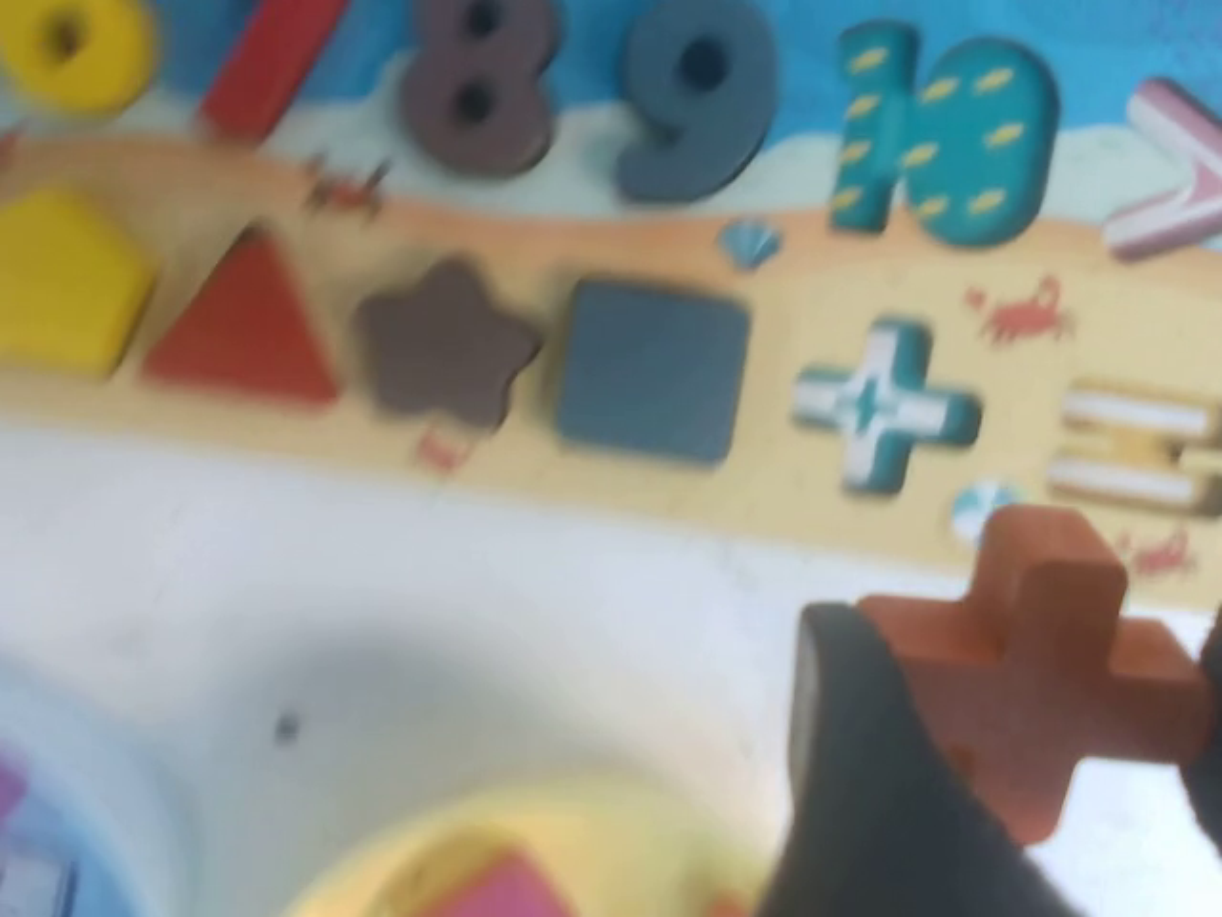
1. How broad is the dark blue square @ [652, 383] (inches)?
I'd say 1.3 inches.
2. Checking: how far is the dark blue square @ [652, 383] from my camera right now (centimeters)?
It's about 21.9 centimeters away.
